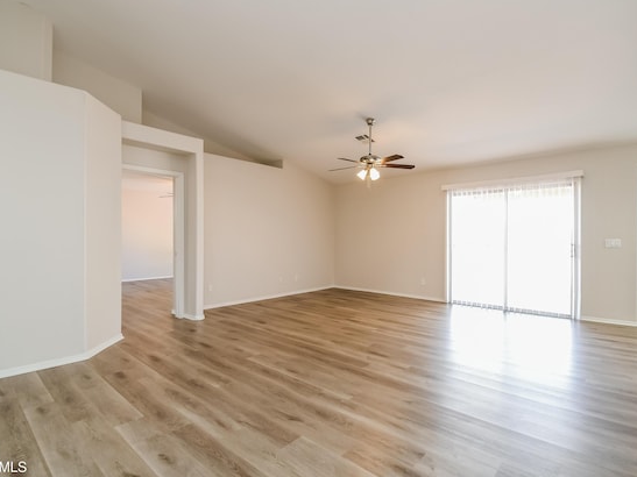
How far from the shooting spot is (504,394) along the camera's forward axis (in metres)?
2.74

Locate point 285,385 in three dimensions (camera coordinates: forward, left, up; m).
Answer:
(2.91, 0.29, -1.33)

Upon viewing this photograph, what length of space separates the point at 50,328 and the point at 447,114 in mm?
5534

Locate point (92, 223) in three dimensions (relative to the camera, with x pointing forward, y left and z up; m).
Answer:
(3.67, 2.58, 0.16)

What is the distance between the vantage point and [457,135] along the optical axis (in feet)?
17.3

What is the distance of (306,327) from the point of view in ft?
15.9

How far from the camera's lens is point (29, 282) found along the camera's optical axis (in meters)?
3.22

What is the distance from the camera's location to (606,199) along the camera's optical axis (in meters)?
5.19

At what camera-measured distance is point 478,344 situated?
4041mm

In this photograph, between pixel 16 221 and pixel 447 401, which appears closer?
pixel 447 401

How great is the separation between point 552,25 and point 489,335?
3.58 m

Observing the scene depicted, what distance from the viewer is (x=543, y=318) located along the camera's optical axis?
216 inches

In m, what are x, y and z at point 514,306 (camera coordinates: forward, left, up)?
(5.97, -3.59, -1.25)

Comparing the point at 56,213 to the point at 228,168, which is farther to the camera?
the point at 228,168

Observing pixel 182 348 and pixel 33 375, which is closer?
pixel 33 375

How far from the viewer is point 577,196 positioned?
541 centimetres

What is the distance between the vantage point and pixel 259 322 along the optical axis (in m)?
5.07

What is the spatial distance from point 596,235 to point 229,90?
6211 millimetres

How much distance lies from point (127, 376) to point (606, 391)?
14.2ft

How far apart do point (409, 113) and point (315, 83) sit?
1456 millimetres

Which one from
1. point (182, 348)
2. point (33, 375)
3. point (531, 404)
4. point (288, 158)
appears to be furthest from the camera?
point (288, 158)

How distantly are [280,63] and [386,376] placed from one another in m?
3.79

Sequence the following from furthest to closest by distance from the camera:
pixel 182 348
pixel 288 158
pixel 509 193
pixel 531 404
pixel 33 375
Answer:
pixel 288 158, pixel 509 193, pixel 182 348, pixel 33 375, pixel 531 404
